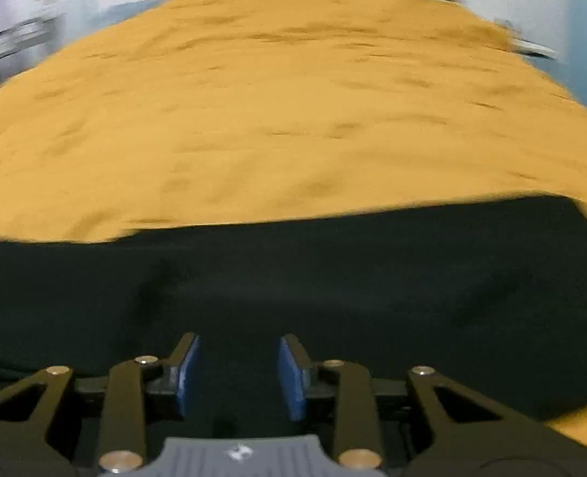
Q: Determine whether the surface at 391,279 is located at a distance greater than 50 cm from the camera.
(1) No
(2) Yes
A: (1)
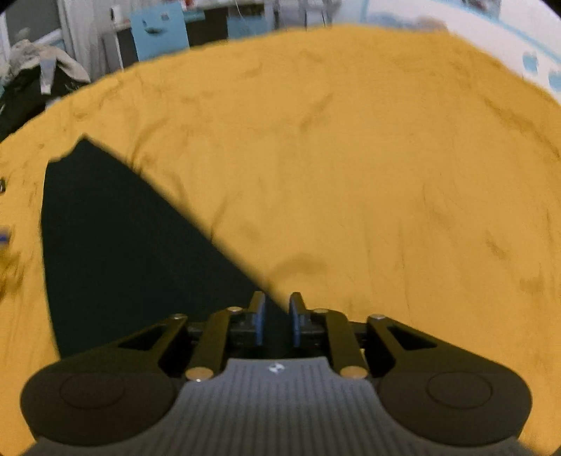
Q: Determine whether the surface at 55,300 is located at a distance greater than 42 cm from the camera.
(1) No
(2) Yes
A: (1)
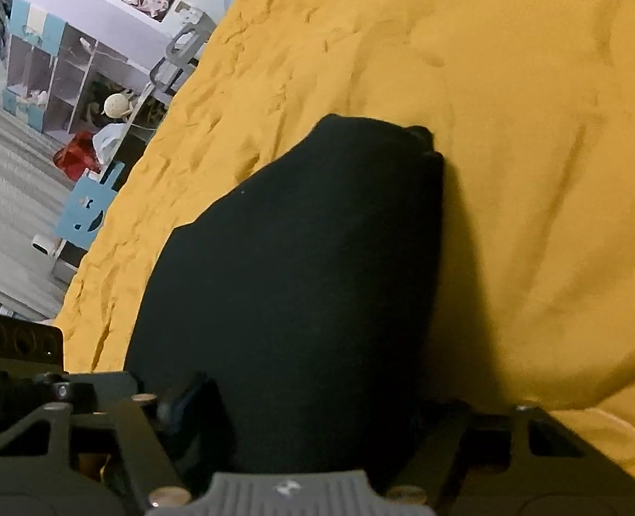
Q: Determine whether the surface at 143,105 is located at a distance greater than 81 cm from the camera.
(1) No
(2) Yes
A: (2)
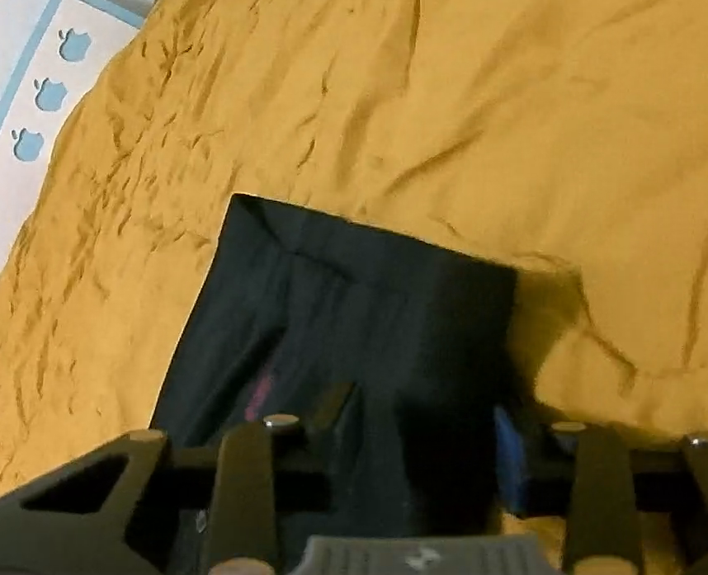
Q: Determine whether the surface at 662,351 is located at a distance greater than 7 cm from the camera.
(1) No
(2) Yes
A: (2)
